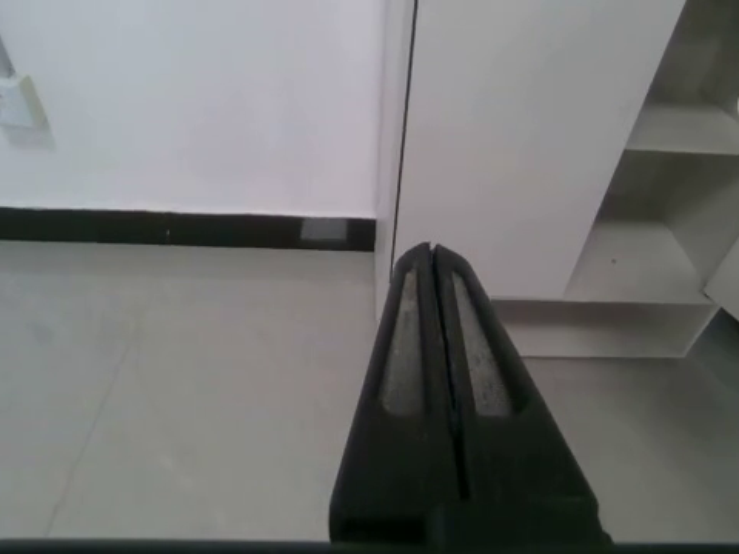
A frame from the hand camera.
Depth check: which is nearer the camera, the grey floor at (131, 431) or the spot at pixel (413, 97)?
spot at pixel (413, 97)

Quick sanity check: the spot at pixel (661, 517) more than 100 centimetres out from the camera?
No

